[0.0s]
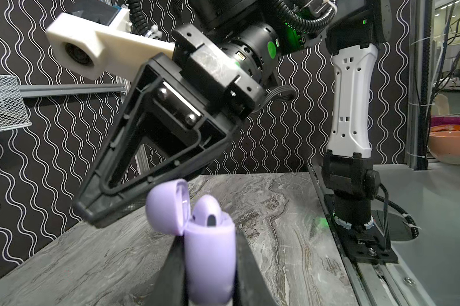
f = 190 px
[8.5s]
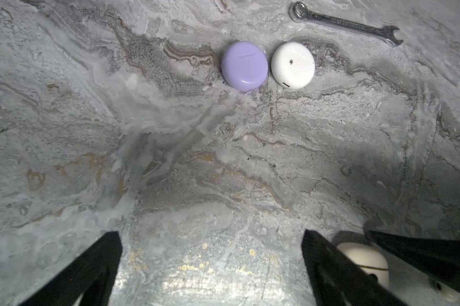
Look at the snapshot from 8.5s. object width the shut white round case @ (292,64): 4.9 centimetres
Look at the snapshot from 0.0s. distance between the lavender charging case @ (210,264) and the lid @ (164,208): 2.6 centimetres
